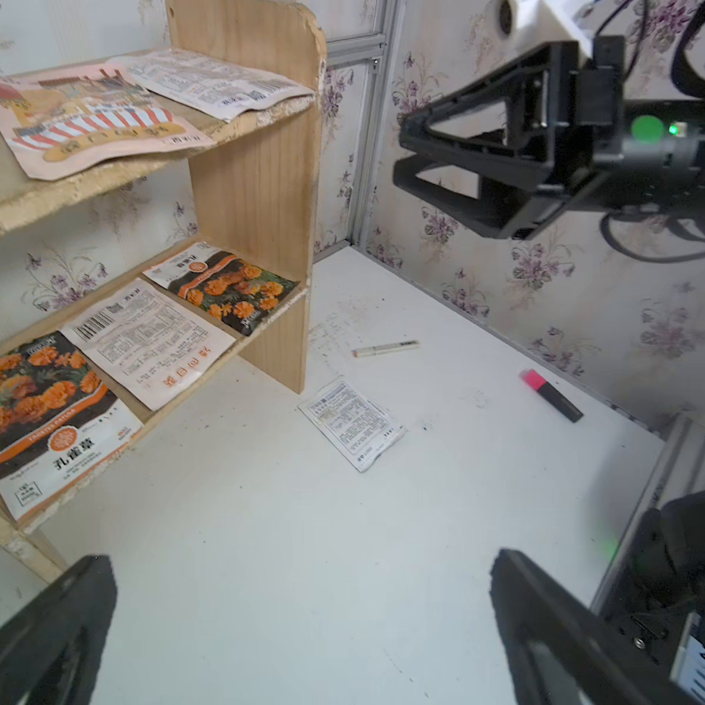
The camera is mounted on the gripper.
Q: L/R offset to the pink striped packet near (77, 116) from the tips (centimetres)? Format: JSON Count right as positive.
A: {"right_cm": -15.8}
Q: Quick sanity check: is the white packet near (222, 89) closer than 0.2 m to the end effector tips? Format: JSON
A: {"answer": false}
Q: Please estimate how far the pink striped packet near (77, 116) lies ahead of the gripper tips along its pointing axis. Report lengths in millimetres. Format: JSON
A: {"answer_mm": 254}
